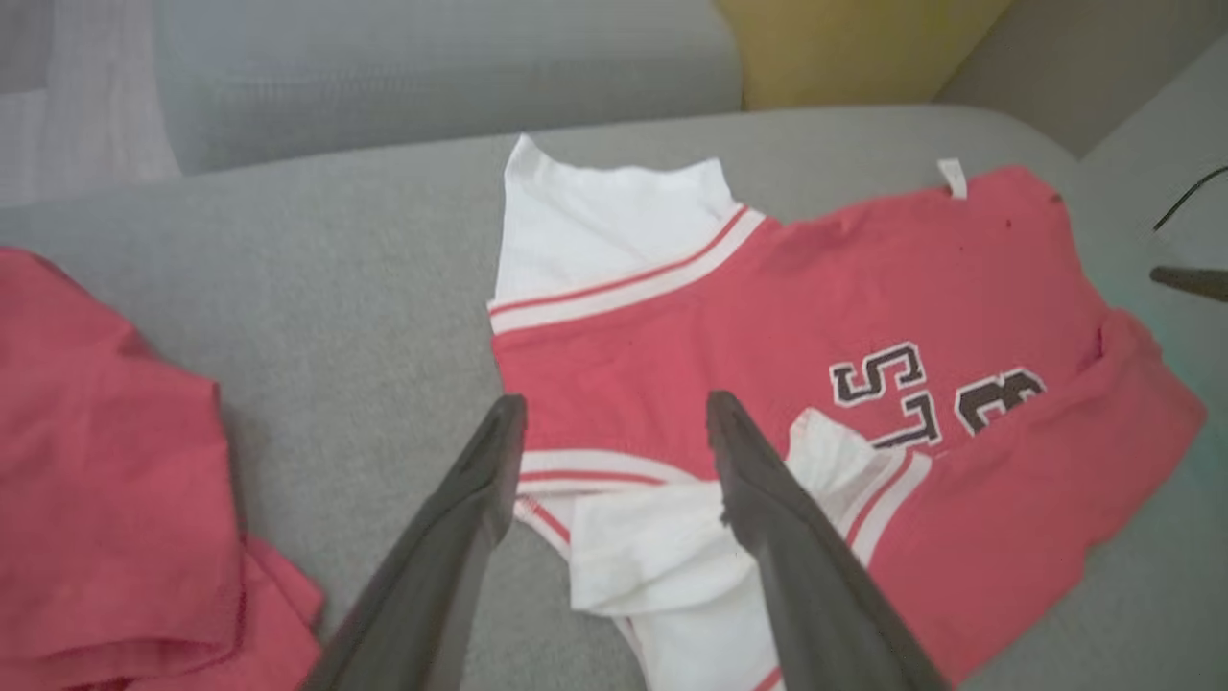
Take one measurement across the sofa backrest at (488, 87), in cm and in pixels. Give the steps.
True size ≈ 55.8 cm
Endpoints: (157, 87), (741, 87)
Apparent size = 741 − 157 = 584 px
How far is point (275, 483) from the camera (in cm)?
16.2
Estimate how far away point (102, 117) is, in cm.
68.4
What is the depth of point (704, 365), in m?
0.216
